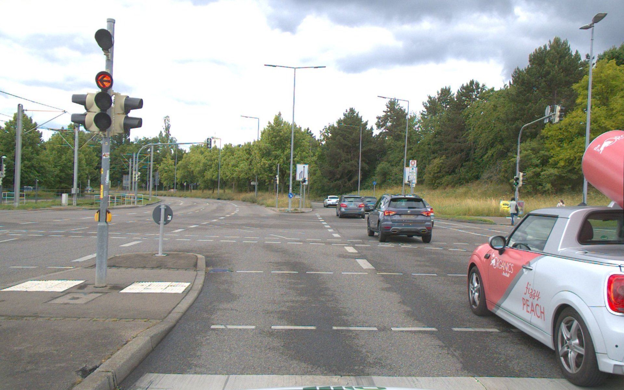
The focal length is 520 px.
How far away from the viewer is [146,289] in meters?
7.89

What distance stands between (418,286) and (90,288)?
5171mm

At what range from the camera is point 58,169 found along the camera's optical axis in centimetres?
7042

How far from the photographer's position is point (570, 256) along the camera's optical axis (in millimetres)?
4737

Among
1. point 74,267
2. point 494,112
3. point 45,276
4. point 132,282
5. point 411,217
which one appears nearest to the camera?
point 132,282

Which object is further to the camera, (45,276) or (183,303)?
(45,276)

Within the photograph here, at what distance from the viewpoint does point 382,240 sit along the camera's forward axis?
1733 cm

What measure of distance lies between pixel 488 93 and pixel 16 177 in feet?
202

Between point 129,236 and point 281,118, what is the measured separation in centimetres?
4722

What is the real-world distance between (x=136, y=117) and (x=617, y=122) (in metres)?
48.1

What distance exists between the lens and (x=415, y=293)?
8254 mm

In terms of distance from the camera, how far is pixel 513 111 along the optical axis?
5445 centimetres

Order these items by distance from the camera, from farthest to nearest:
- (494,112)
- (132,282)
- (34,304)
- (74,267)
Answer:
(494,112), (74,267), (132,282), (34,304)

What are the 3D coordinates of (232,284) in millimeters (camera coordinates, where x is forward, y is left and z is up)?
(8667, 1403, -1461)

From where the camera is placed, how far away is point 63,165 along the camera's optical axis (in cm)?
7556

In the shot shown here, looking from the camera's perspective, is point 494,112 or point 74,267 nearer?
point 74,267

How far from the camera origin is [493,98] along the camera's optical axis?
6455cm

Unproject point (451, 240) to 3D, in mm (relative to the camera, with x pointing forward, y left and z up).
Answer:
(18167, -4645, -1617)

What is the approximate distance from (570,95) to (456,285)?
5060cm

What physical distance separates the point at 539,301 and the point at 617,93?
163 feet

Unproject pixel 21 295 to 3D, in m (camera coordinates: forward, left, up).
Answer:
(7.31, 4.12, -1.37)

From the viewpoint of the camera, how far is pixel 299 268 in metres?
10.6

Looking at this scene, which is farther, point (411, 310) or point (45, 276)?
point (45, 276)
